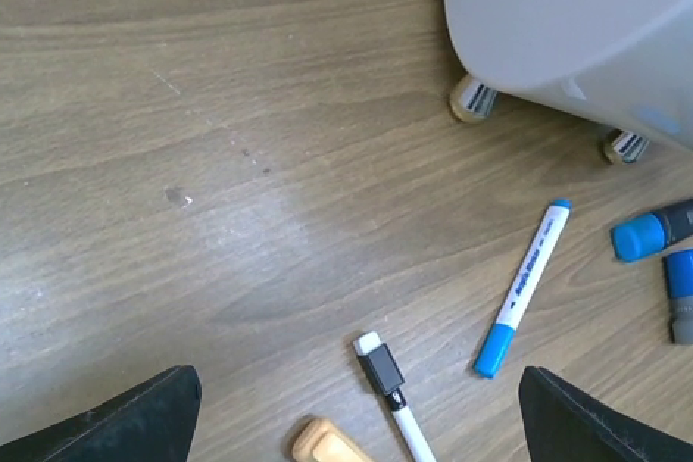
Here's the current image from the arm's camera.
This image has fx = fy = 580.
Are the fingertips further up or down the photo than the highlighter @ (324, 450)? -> up
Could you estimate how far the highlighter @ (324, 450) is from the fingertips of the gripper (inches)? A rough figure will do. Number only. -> 5
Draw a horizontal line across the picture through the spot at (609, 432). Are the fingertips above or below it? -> above
